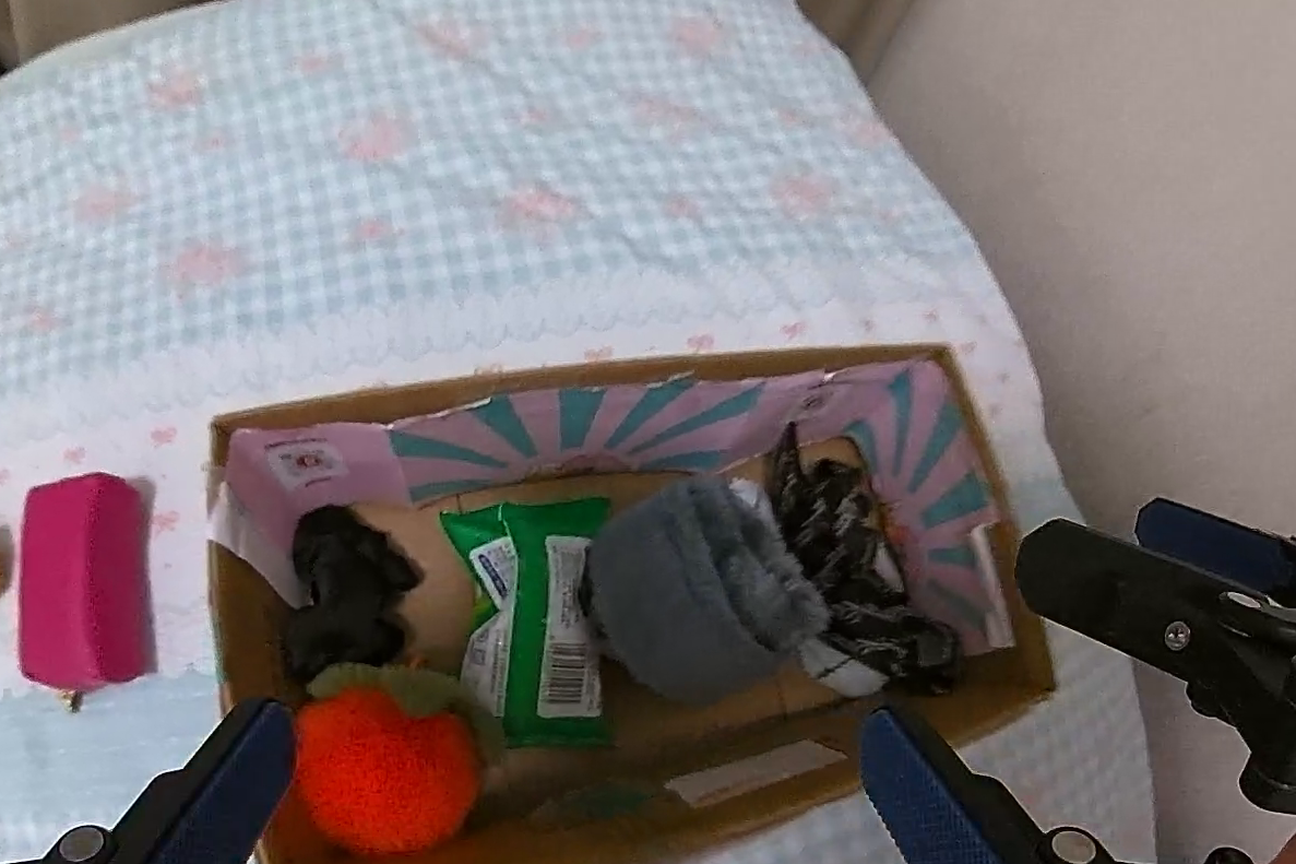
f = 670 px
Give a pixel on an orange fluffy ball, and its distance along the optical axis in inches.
(383,771), 9 inches
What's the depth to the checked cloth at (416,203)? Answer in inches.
16 inches
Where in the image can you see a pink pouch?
(83,591)
